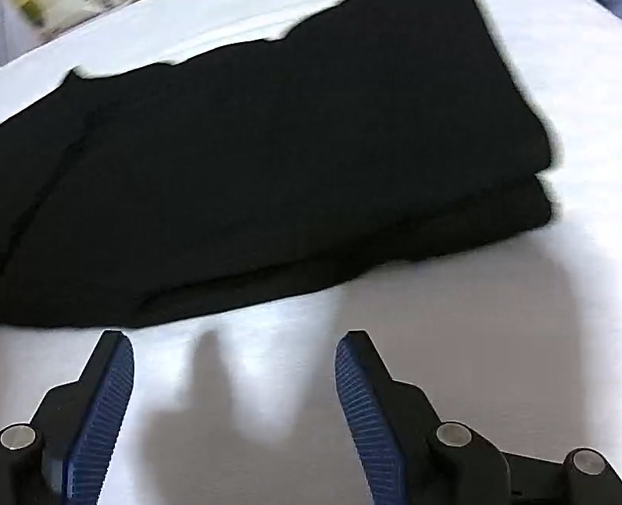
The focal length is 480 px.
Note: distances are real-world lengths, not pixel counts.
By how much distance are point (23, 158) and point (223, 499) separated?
0.917ft

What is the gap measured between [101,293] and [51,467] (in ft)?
0.42

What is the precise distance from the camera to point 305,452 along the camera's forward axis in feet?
0.43

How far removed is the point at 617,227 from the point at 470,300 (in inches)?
2.43

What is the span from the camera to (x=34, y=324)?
19.3cm

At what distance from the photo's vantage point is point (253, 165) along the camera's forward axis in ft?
0.66

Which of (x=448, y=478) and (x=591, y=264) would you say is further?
(x=591, y=264)

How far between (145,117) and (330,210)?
152 mm

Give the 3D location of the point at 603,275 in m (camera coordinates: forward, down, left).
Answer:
(0.137, 0.009, -0.096)

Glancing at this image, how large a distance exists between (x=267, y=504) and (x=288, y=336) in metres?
0.06

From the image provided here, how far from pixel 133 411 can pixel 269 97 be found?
162 mm

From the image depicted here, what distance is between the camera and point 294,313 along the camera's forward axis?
0.17 m

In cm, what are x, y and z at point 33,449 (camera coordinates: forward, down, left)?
(6.7, 3.4, 4.5)

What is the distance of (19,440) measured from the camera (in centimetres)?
6.7

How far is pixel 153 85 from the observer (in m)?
0.28

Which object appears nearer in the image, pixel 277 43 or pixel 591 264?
pixel 591 264

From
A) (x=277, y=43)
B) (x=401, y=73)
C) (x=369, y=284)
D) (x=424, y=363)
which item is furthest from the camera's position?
(x=277, y=43)

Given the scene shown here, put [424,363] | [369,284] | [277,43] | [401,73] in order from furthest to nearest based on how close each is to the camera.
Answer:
[277,43]
[401,73]
[369,284]
[424,363]

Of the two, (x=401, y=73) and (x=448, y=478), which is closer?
(x=448, y=478)

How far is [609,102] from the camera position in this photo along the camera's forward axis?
0.590 feet

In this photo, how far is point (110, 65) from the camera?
1.263 ft

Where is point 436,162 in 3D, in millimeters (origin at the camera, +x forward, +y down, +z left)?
(163, -30, -44)

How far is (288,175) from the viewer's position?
0.625ft
